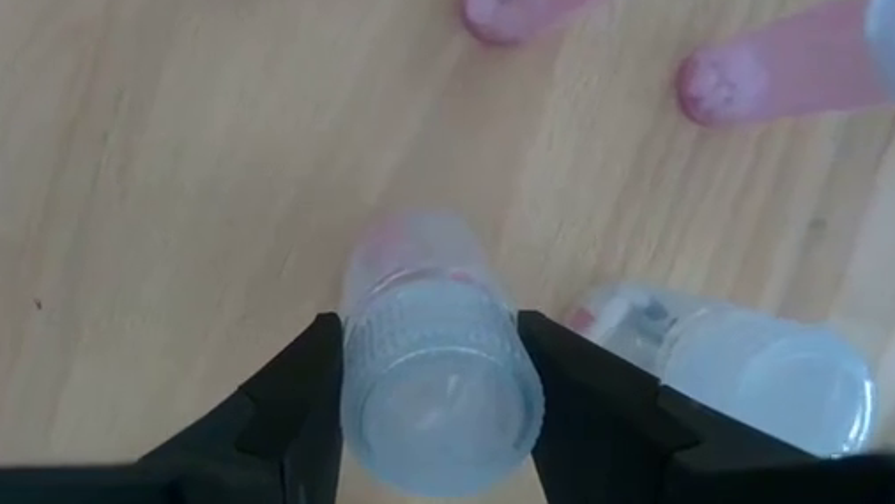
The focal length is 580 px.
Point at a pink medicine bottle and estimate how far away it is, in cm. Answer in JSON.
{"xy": [436, 365], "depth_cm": 8.4}
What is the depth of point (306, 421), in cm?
7.0
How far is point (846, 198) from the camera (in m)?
0.23
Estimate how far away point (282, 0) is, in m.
0.14
